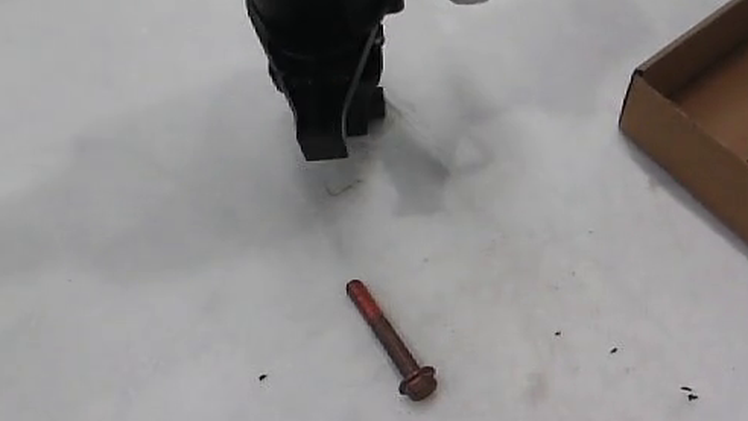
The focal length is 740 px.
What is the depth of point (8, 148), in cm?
40.2
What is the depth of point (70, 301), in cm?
37.3
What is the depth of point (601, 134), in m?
0.421
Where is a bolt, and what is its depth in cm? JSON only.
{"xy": [420, 382], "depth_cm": 35.8}
